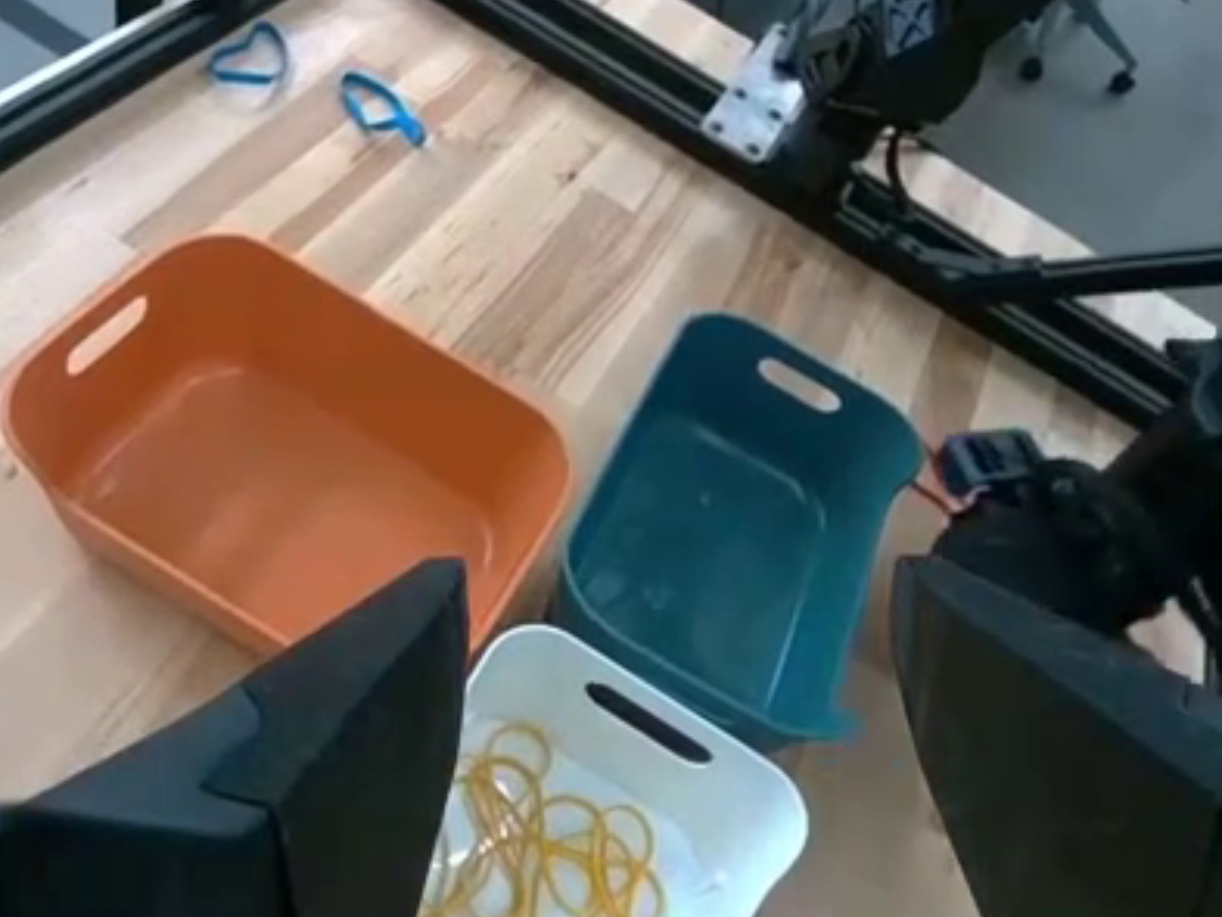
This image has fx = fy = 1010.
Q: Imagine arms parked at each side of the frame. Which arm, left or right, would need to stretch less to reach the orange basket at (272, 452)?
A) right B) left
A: B) left
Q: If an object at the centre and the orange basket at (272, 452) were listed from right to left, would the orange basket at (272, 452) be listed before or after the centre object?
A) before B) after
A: B) after
